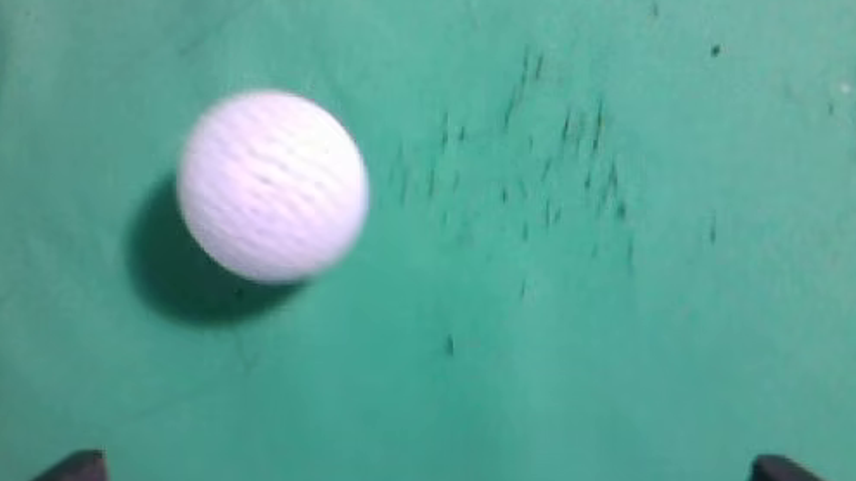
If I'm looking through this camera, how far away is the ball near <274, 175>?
That's 170 millimeters.
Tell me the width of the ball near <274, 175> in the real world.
Somewhere near 40 millimeters.
